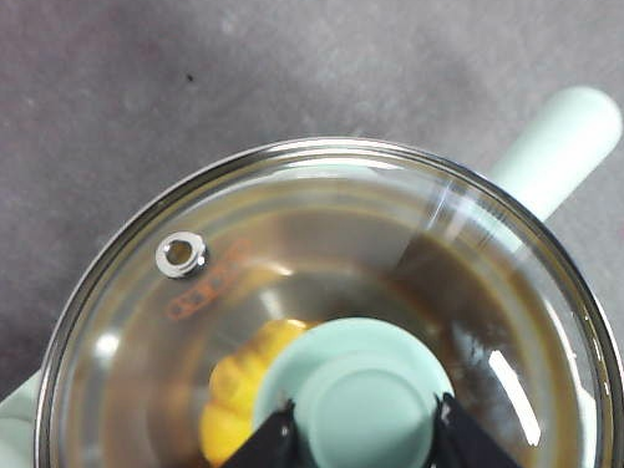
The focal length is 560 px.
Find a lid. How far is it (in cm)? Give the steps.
Position in the image: (292, 237)
Edge pixels: (46, 357), (615, 357)
Size in the image = 615 − 46 = 569 px
Physical size ≈ 15.3 cm
Distance from the camera = focal length × physical size / size in the image = 560 × 15.3 / 569 = 15.1 cm
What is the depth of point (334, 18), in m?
0.34
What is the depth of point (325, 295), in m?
0.16
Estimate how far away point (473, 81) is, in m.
0.34
